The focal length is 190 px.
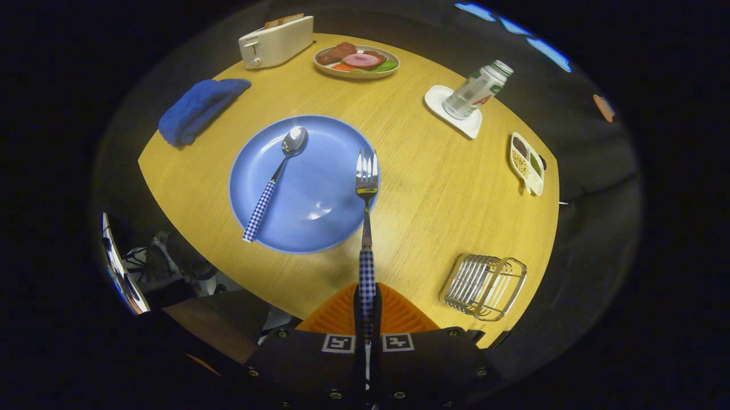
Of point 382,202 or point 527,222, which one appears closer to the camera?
point 382,202

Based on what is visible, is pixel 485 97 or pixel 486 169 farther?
pixel 486 169

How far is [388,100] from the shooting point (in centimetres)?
30.4

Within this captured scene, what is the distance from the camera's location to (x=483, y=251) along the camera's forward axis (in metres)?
0.288

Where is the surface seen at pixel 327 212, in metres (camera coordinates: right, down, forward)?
(-0.056, -0.001, 0.245)

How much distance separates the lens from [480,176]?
1.021 ft

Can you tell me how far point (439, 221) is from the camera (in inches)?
11.07

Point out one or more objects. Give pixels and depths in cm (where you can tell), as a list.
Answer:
- folded blue cloth (199, 108)
- blue plate (320, 193): 24.7 cm
- white coaster (471, 127): 32.4 cm
- spoon (274, 180): 22.1 cm
- wire cutlery holder (485, 286)
- fork (366, 188)

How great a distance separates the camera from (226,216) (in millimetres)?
222

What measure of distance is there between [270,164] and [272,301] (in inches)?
9.03

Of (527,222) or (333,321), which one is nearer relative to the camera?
(333,321)

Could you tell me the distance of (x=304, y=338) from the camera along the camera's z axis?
0.203 feet

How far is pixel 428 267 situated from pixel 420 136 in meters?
0.256

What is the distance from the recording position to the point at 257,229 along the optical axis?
8.34 inches

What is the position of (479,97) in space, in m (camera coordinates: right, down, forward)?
(0.201, -0.243, 0.232)

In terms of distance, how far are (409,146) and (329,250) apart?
0.229 m

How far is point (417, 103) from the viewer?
1.043ft

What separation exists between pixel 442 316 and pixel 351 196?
0.273 metres
